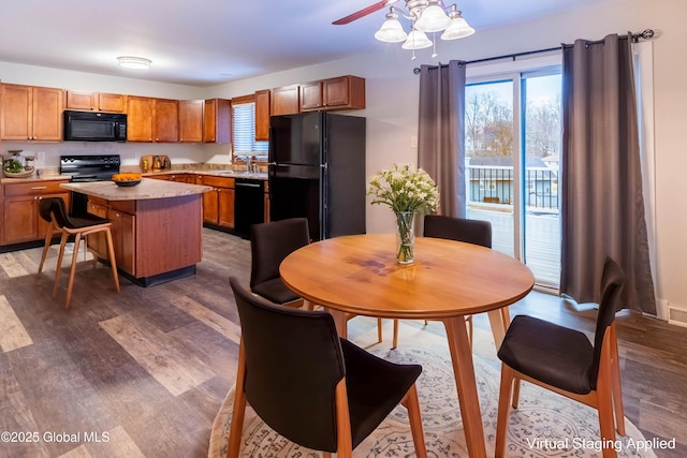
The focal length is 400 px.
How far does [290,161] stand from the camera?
4871 mm

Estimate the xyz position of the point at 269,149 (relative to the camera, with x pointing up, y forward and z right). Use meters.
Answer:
(1.03, 5.18, -0.96)

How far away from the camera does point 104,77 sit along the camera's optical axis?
6.17 metres

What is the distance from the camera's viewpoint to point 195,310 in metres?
3.20

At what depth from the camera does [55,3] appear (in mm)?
3227

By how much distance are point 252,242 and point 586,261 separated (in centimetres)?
267

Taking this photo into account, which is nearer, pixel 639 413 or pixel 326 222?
pixel 639 413

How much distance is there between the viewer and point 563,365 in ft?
4.79

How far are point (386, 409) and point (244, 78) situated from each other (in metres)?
6.35

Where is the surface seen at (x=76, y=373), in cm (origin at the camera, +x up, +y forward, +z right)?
(-82, 225, -151)

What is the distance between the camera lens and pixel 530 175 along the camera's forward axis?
3.88 meters

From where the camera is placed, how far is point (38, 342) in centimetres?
263

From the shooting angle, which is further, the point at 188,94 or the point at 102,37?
the point at 188,94

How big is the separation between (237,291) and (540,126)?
3.50 metres

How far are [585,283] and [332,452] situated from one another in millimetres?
2958

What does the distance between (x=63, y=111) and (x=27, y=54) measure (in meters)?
0.81

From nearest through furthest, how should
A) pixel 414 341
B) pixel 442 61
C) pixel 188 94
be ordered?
pixel 414 341 → pixel 442 61 → pixel 188 94

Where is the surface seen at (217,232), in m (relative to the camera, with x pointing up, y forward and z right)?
(-0.05, 6.46, -2.05)

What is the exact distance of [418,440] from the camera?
1436 millimetres

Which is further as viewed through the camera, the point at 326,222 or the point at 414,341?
the point at 326,222

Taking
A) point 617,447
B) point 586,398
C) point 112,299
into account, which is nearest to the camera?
point 586,398

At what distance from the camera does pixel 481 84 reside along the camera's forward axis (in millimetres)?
3977

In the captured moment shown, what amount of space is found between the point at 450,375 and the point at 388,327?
72 cm
